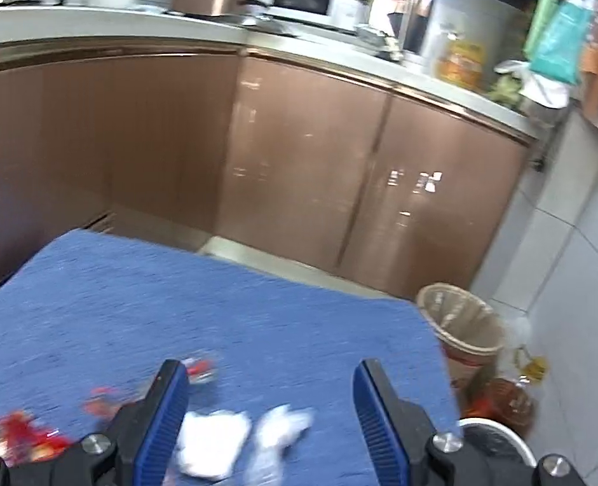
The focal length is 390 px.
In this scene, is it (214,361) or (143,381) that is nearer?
(143,381)

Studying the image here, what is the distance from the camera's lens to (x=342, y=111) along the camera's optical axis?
3.639 feet

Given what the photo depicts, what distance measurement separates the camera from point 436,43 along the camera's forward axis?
1.41 metres

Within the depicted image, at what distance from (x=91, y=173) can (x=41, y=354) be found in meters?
0.38

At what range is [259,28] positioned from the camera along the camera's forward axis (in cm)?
104.6

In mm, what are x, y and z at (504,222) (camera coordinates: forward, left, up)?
(1102, -643, 70)

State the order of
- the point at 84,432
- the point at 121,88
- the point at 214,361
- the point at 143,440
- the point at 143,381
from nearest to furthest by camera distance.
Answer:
the point at 143,440, the point at 84,432, the point at 143,381, the point at 214,361, the point at 121,88

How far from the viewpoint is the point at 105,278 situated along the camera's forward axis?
1.561 feet

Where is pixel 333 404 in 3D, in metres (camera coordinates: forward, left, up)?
(0.393, -0.039, -0.171)

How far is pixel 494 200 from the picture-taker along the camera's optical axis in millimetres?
1104

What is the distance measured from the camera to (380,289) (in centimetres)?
133.3

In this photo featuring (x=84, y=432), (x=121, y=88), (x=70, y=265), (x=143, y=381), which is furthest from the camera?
(x=121, y=88)

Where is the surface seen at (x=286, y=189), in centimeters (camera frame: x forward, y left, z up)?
(125.6, 3.8, 17.3)

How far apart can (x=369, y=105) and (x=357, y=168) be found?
0.20 m

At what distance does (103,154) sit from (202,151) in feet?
1.46

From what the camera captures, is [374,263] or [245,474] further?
[374,263]

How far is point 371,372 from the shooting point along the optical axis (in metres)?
0.10

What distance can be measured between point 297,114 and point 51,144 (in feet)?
2.57

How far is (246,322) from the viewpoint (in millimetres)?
477

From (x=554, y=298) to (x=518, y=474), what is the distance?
1.06 metres

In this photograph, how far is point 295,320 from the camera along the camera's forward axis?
50.2cm

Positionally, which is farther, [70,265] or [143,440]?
[70,265]

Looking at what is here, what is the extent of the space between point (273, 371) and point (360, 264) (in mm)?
927
